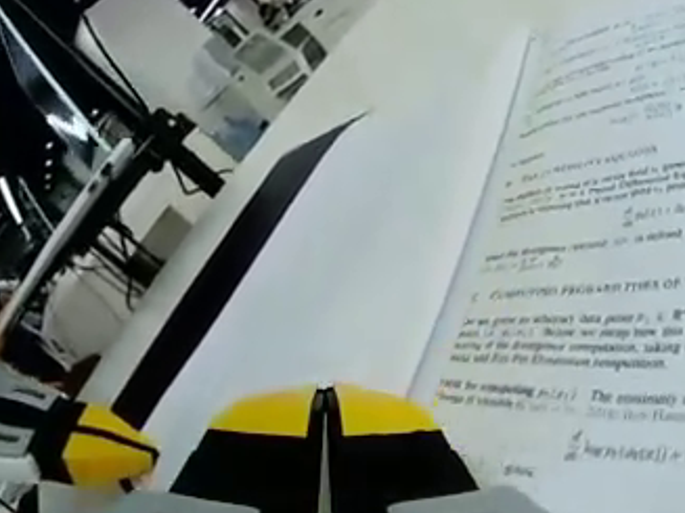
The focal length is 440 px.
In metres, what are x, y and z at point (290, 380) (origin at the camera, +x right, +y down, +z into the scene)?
(-0.021, 0.051, 0.174)

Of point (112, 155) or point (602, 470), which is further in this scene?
point (112, 155)

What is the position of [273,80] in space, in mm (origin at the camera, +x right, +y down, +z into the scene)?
(-518, -1325, 3133)

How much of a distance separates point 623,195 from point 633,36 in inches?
3.49

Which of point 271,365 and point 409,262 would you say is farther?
point 271,365

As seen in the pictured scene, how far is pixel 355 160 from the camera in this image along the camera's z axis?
0.948 ft

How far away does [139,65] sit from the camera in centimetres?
374.5

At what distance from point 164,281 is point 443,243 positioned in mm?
387

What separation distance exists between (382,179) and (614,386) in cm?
17.6

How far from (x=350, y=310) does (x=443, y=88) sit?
0.159 metres

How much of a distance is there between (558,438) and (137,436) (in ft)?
0.693

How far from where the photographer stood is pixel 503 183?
0.154 metres

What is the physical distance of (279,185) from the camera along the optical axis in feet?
1.250

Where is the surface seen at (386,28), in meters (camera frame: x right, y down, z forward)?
(0.062, -0.297, 0.525)

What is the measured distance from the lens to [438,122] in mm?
228

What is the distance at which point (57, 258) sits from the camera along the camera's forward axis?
0.403 m

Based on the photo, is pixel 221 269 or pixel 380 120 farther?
pixel 221 269

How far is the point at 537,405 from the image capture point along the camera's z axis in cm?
9.2

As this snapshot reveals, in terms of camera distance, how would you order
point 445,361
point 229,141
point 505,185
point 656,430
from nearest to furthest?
point 656,430
point 445,361
point 505,185
point 229,141

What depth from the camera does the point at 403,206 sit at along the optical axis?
0.200 meters

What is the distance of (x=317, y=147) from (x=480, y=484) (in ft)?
1.072

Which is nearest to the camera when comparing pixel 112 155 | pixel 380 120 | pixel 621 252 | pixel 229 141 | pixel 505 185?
pixel 621 252

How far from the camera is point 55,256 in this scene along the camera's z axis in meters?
0.399
